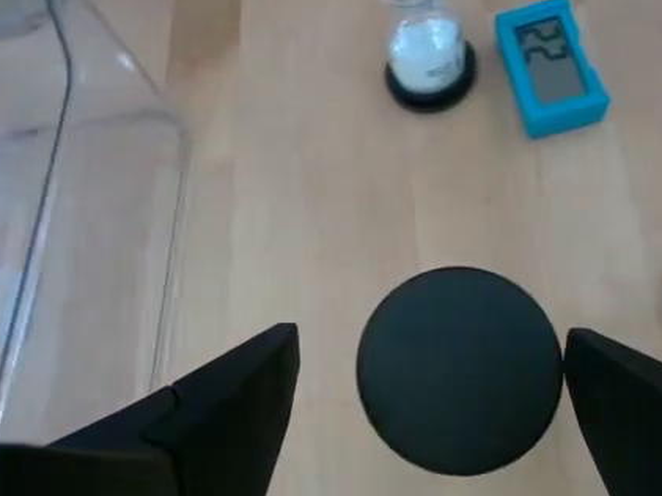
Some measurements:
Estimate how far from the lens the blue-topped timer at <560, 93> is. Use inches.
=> 8.9
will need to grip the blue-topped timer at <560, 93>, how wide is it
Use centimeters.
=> 3.5
